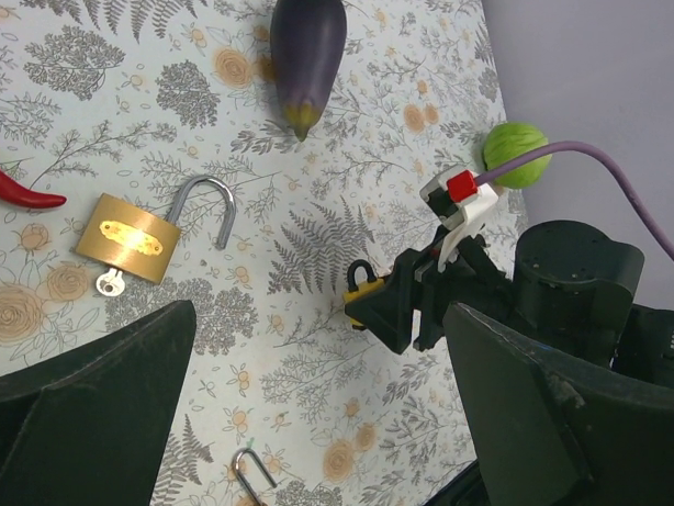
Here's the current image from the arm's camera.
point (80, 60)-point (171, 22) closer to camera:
Point (80, 60).
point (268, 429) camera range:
15.6 inches.
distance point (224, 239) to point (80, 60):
7.1 inches.
